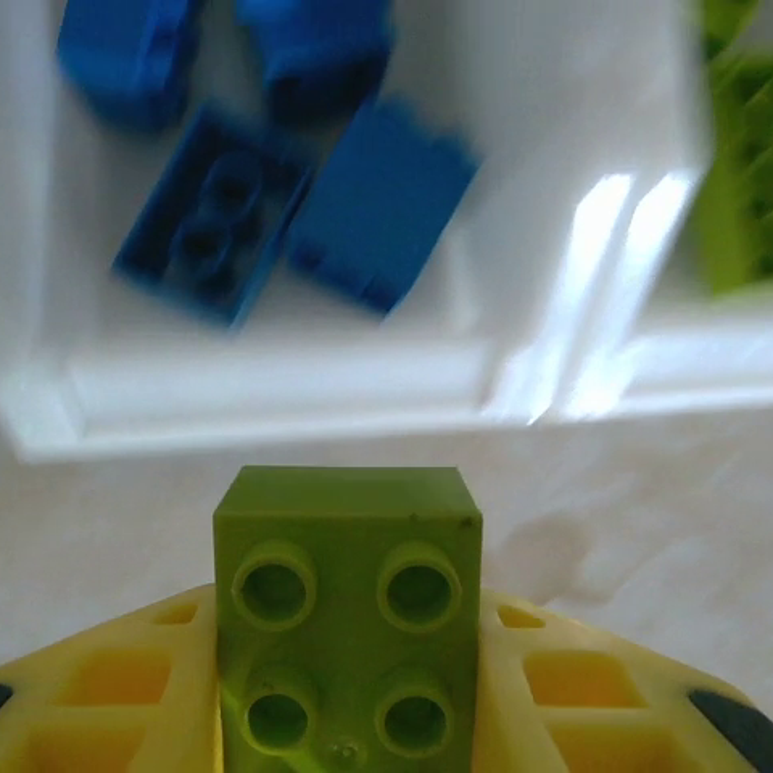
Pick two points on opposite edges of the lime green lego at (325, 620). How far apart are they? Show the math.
Actual span ~ 3.1 cm
Edges: (218, 620), (477, 620)
Span in the image = 477 - 218 = 259 px
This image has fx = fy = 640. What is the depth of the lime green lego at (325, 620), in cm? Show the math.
Depth = focal length * actual span / span in the image = 640 * 3.1 / 259 = 7.7 cm
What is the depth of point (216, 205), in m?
0.155
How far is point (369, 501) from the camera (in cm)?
7.7
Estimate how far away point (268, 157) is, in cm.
15.6
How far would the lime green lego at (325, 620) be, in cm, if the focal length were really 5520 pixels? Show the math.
Depth = focal length * actual span / span in the image = 5520 * 3.1 / 259 = 66.1 cm
